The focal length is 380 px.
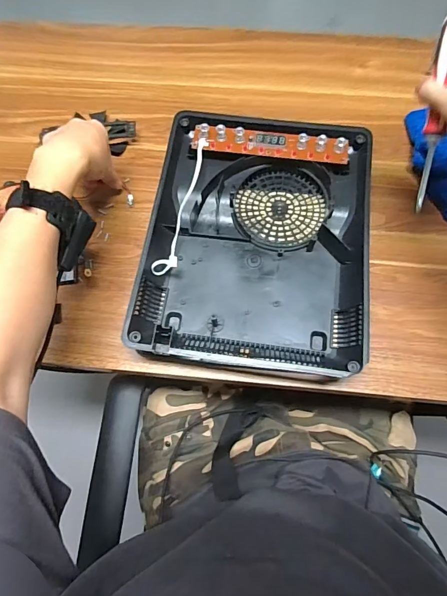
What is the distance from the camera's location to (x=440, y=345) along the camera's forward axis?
1.572 feet

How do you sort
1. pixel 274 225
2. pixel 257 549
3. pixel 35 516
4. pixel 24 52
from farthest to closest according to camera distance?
pixel 24 52 → pixel 274 225 → pixel 257 549 → pixel 35 516

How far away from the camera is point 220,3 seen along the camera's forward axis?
205.3 cm

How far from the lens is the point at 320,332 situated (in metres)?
0.471

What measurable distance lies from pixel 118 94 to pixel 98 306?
367mm

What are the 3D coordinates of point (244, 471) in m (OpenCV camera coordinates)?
(0.030, 0.252, 0.558)

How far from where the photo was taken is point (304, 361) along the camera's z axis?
0.462 metres

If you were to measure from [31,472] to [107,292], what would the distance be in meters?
0.274

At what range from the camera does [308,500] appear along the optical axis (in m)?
0.467

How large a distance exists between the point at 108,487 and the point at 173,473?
0.095m

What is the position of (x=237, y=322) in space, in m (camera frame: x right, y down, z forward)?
(0.018, 0.031, 0.476)

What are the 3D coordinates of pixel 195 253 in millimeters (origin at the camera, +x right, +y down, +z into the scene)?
(-37, -59, 509)

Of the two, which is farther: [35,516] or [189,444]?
[189,444]

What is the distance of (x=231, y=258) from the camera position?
1.656ft

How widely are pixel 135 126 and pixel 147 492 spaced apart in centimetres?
56.3

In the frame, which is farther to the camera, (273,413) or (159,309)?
(273,413)

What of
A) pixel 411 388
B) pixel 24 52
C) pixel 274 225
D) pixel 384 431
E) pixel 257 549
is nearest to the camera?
pixel 257 549

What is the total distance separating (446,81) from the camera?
0.379m

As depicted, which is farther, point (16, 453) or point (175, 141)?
point (175, 141)

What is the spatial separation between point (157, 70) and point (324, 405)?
0.623 m

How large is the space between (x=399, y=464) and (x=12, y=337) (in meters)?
0.560

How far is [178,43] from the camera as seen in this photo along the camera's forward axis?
65.3cm

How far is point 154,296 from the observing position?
487 millimetres
